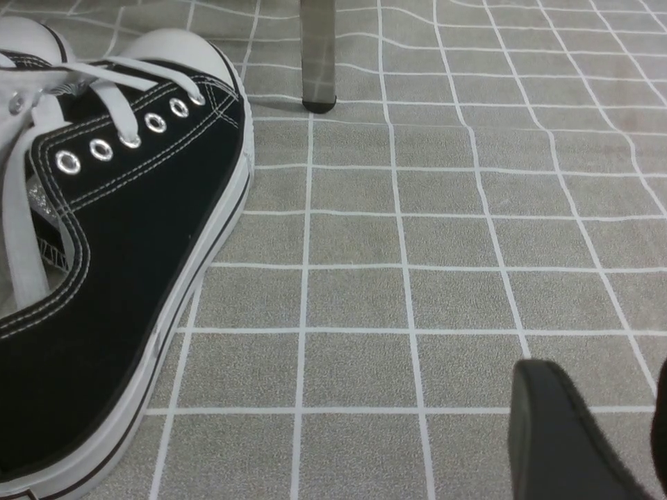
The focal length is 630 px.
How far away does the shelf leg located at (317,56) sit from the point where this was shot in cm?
41.7 centimeters

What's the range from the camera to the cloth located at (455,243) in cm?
33.0 centimeters

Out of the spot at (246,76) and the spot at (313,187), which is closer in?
the spot at (313,187)

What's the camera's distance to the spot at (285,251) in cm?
32.6 centimeters

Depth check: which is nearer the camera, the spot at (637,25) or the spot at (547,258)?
the spot at (547,258)

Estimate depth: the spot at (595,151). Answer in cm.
39.5 centimeters

